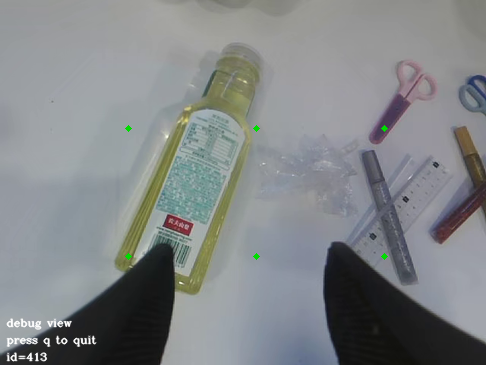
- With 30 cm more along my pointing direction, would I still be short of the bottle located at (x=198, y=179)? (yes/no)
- No
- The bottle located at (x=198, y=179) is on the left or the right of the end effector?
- Left
